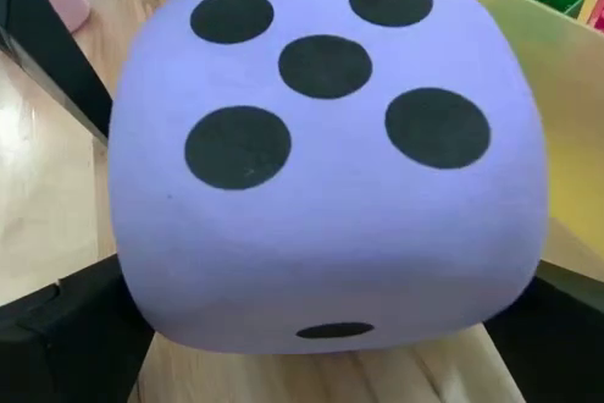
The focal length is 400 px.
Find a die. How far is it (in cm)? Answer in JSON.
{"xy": [327, 152], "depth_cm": 6.0}
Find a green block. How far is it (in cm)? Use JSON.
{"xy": [566, 1], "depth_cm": 16.4}
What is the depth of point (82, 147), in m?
0.210
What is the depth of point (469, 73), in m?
0.065
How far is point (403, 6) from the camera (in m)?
0.072
